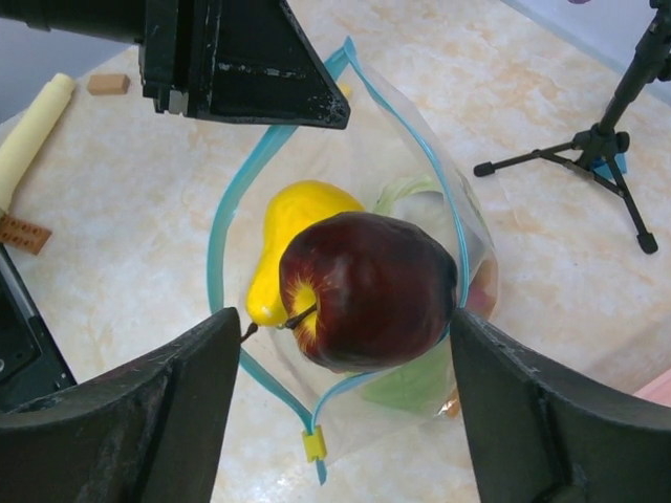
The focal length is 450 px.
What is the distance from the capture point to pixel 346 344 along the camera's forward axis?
0.571 ft

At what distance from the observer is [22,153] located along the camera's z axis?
57.3cm

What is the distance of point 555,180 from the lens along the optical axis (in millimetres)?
494

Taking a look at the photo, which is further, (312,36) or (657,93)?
(312,36)

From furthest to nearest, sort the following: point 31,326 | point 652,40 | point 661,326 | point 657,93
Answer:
point 657,93
point 31,326
point 661,326
point 652,40

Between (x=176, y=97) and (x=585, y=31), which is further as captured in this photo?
(x=585, y=31)

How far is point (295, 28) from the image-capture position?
7.97 inches

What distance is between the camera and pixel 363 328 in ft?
0.565

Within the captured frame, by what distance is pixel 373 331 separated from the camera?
0.568 feet

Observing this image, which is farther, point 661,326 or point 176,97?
point 661,326

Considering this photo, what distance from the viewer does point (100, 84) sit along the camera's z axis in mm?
630

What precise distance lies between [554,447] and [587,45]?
664 millimetres

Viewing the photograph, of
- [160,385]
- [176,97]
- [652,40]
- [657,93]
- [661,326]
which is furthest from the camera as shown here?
[657,93]

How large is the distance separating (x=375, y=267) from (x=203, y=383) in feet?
0.274

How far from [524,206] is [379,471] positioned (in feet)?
1.010

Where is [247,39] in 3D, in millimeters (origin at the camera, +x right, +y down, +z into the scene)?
(-37, -91, 197)

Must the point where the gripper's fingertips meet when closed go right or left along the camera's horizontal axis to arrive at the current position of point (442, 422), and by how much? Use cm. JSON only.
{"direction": "right", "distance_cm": 9.4}

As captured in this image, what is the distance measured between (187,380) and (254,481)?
352 mm

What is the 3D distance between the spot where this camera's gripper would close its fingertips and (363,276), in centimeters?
2.8

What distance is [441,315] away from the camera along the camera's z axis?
0.628 feet

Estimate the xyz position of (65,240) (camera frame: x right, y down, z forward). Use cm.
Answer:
(-31.2, -1.3, 53.7)

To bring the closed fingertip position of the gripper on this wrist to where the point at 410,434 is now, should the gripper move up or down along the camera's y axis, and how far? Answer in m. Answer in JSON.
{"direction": "down", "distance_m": 0.143}

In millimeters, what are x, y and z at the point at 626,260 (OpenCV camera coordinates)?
(297, 9, 445)

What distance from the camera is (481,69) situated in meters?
0.575

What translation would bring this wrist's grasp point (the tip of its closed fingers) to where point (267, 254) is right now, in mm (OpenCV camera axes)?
(-40, -20, 101)

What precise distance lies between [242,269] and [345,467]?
0.735 ft

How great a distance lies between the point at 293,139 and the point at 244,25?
37.0 centimetres
